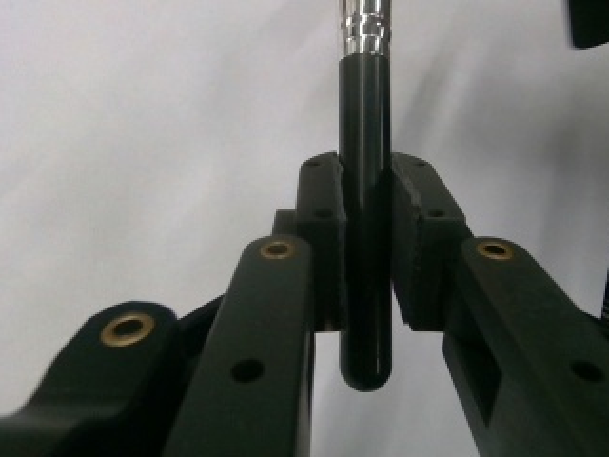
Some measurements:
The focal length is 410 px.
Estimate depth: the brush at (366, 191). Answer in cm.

about 10.3 cm

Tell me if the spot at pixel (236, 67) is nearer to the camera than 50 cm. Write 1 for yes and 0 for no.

1

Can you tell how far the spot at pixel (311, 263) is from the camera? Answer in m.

about 0.078 m

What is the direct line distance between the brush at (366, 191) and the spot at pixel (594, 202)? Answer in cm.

about 18.6 cm

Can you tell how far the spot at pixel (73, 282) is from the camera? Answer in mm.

about 179 mm

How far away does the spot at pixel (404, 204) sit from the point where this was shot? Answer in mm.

about 93 mm

